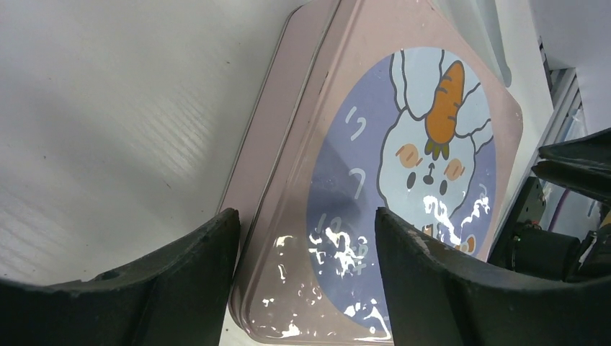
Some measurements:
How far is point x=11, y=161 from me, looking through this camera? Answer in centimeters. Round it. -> 12
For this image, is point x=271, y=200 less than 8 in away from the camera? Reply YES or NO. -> YES.
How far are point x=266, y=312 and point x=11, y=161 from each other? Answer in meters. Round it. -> 0.12
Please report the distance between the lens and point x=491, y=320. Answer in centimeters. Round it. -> 5
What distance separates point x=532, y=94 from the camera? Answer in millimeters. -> 403
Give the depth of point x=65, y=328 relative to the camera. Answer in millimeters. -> 47
